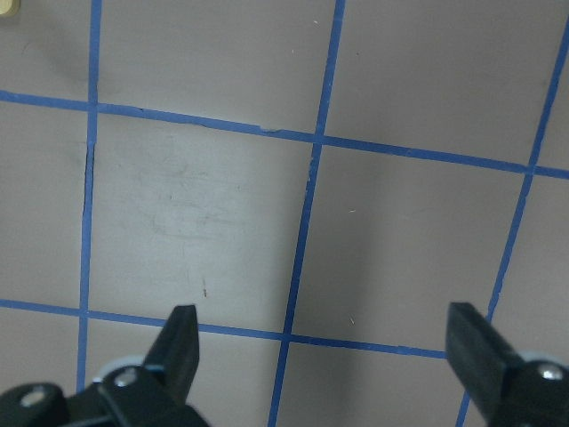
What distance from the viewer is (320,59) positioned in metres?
0.431

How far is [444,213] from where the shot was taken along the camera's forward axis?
0.471m

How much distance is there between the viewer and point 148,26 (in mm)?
419

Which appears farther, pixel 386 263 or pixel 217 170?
pixel 386 263

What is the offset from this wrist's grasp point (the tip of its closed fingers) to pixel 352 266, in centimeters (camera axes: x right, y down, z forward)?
(5.9, 2.4, 32.3)

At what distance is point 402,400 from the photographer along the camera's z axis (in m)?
0.524

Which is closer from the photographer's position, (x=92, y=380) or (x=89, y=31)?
(x=89, y=31)

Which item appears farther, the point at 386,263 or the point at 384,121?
the point at 386,263

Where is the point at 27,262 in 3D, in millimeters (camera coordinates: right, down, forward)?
(-300, 57, 470)

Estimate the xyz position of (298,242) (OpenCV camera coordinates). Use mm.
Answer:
(7, 34, 474)

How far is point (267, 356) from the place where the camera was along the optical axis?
0.505 m

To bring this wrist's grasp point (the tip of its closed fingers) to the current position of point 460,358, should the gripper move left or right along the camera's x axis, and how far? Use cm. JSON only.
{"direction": "right", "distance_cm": 4.2}

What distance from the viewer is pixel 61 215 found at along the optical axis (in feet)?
1.506

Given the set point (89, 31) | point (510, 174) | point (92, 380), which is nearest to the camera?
point (89, 31)

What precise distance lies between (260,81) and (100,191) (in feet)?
0.695

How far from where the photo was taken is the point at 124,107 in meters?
0.436

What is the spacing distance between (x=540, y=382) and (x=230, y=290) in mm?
413

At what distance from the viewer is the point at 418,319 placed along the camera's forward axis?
49.9 centimetres

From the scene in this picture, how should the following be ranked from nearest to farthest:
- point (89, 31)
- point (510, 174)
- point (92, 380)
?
point (89, 31)
point (510, 174)
point (92, 380)

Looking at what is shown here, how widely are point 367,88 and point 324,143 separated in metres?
0.073

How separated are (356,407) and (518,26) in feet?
1.558

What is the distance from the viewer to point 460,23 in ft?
1.400

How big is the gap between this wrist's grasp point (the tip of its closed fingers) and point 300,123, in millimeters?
315

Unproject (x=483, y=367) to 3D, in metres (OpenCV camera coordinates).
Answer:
(0.053, 0.043, 0.116)

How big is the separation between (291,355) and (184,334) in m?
0.403

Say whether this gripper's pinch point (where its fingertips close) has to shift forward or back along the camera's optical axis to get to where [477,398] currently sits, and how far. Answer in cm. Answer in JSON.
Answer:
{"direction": "back", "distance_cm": 3.9}

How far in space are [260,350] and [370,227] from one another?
0.199m
